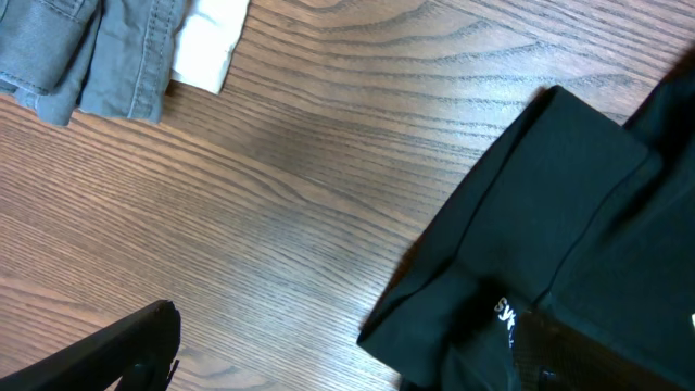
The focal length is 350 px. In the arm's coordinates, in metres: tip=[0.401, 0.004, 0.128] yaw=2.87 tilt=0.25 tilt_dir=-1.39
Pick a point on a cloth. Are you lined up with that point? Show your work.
Cloth: pixel (558, 235)
Where the gripper would land: (372, 202)
Gap right in the picture ≈ 0.112 m
Gap up in the picture ≈ -0.014 m
Picture right, in the arm's axes = (cos(yaw), sin(yaw)) = (cos(2.87), sin(2.87)) = (-0.963, 0.268)
Picture up, in the arm's axes = (-sin(yaw), cos(yaw)) = (-0.268, -0.963)
Move = gap right × picture right + gap up × picture up = 0.112 × (-0.963, 0.268) + (-0.014) × (-0.268, -0.963) = (-0.104, 0.043) m
Goal = tip + move = (0.401, 0.004) + (-0.104, 0.043) = (0.297, 0.047) m
Length of the move = √((-0.104)² + 0.043²) = 0.113 m
Lined up (within 0.02 m)? 0.113 ≥ 0.02, so no
